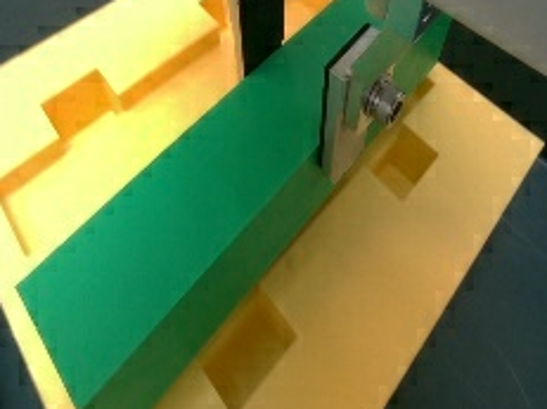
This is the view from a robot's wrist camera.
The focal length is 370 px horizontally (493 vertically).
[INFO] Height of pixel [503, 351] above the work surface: 0.0 centimeters
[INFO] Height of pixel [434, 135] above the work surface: 5.4 centimeters
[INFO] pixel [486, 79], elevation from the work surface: 1.9 centimeters
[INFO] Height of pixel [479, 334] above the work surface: 0.0 centimeters
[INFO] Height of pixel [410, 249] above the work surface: 5.4 centimeters
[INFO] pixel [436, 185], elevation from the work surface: 5.4 centimeters
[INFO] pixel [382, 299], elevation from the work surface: 5.3 centimeters
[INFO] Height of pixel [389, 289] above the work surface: 5.4 centimeters
